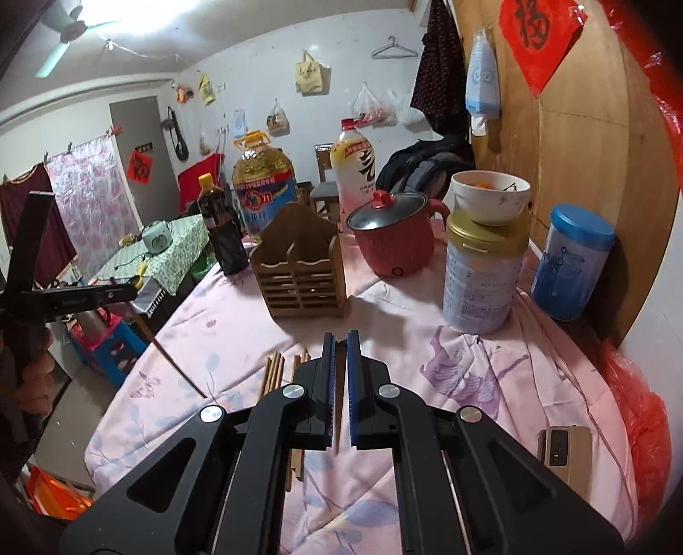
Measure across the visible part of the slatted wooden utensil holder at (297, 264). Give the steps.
True span ≈ 20.2 cm
Opposite edges: (290, 203), (302, 316)
Span in the image = sqrt((302 - 290)^2 + (316 - 203)^2) = 114 px
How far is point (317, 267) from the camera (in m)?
0.413
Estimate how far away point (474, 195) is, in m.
0.290
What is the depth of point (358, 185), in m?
0.593
